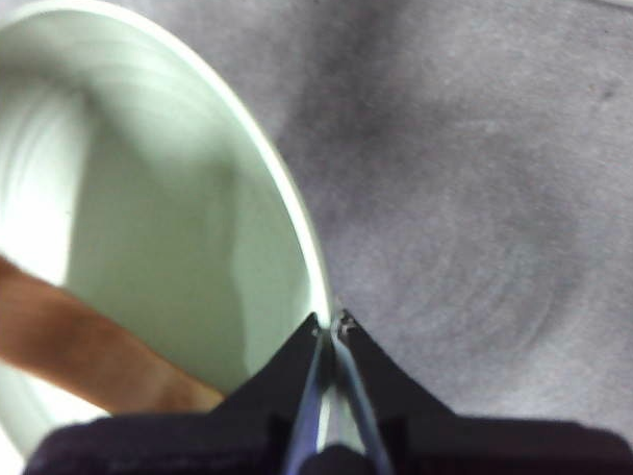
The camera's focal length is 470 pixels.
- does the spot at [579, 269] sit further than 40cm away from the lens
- no
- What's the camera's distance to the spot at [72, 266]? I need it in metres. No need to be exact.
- 0.20m
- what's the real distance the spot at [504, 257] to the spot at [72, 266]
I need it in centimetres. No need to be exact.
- 20cm
